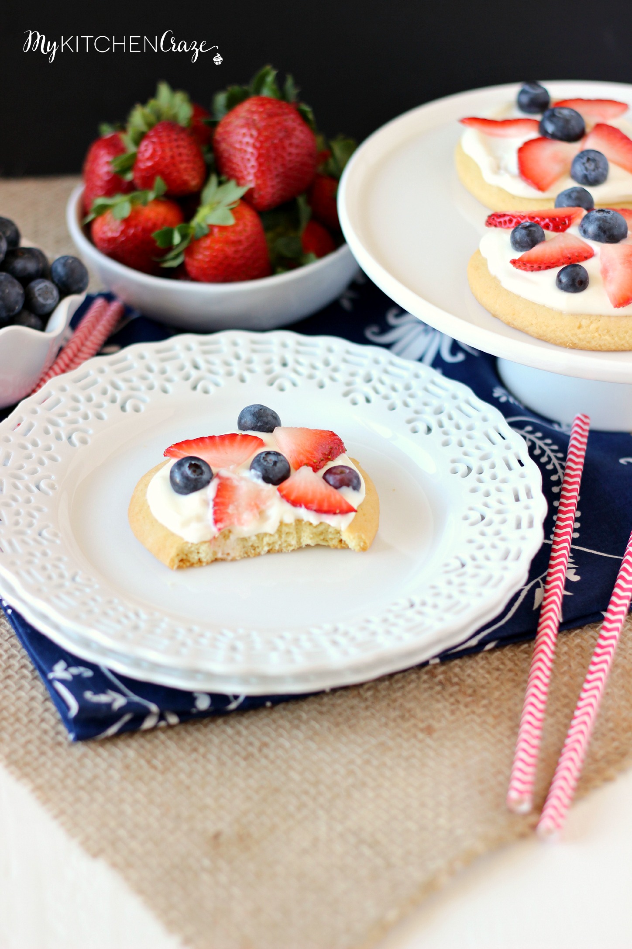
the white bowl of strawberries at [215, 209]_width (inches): 4.4
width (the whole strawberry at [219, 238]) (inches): 1.7
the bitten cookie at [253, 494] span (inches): 3.3
